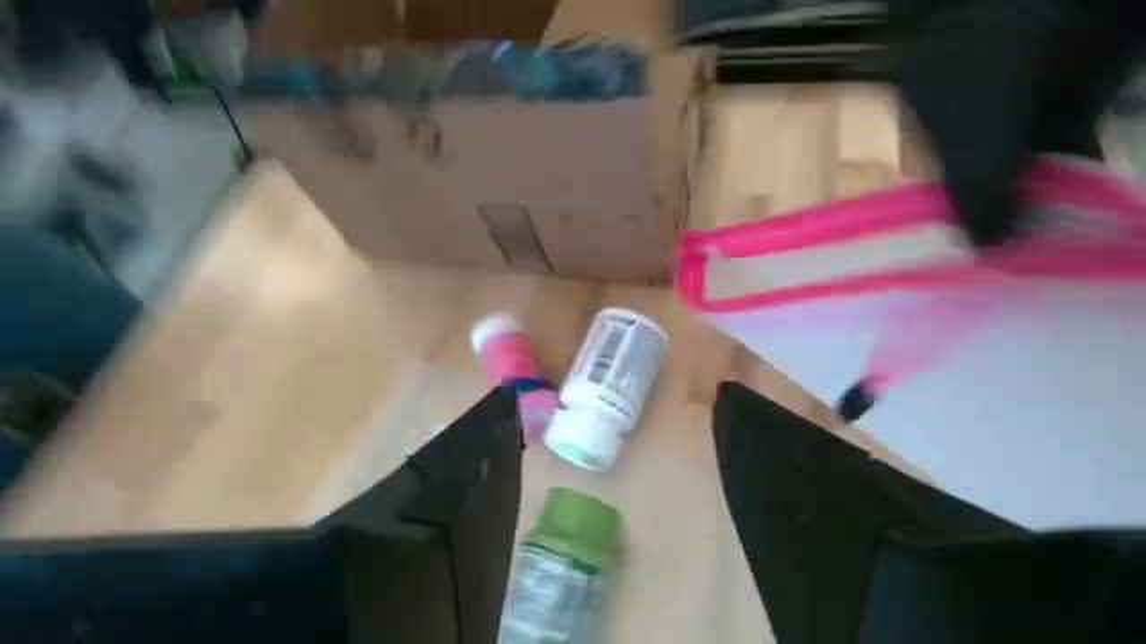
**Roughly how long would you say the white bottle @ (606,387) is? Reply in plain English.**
Roughly 10.0 centimeters.

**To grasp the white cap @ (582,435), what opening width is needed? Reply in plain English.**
Something like 4.5 centimeters.

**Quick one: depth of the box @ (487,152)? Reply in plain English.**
Close to 34.5 centimeters.

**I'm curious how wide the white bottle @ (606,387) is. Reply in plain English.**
About 4.9 centimeters across.

